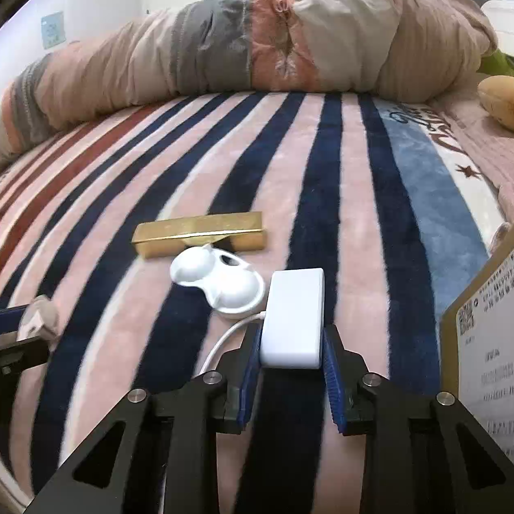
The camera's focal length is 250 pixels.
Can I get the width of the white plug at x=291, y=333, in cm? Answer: Roughly 2.7 centimeters
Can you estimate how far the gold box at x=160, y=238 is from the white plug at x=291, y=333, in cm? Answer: Roughly 10.2 centimeters
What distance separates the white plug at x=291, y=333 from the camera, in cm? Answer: Roughly 10.9 centimeters
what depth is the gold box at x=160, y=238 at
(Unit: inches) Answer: Roughly 5.7 inches
